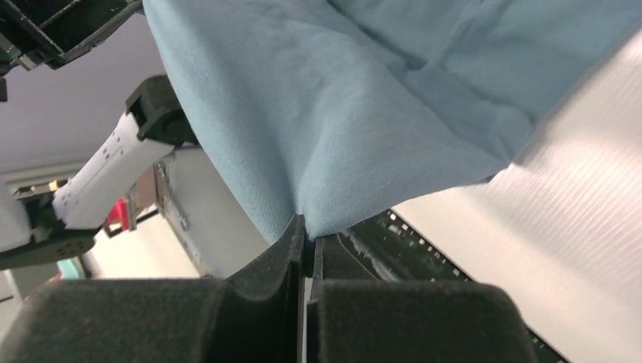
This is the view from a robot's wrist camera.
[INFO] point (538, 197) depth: 0.24 m.
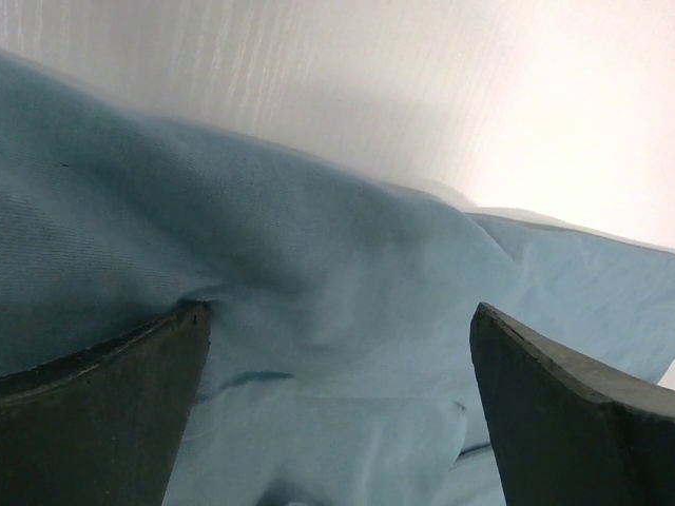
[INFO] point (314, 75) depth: 0.14 m.
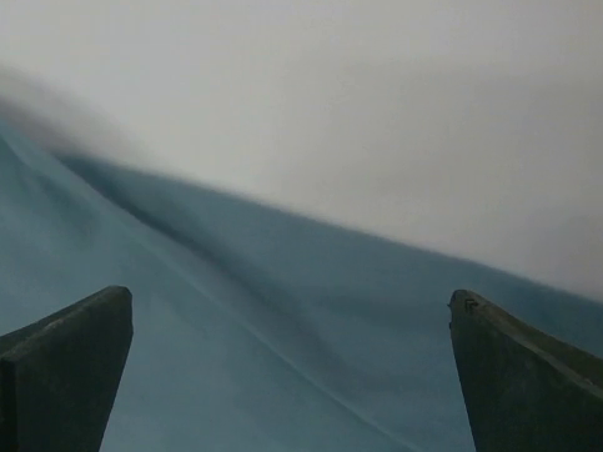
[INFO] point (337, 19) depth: 0.25 m.
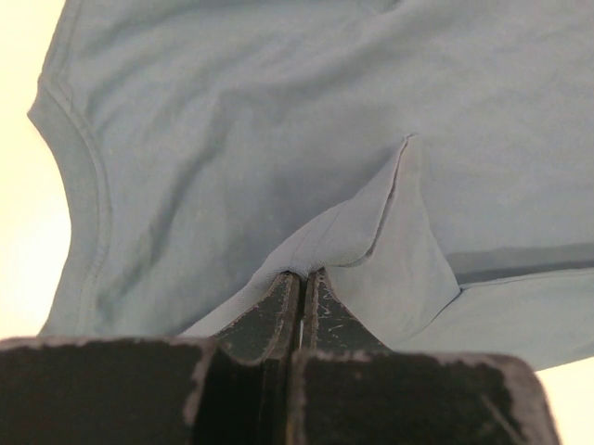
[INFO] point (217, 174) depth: 0.30 m.
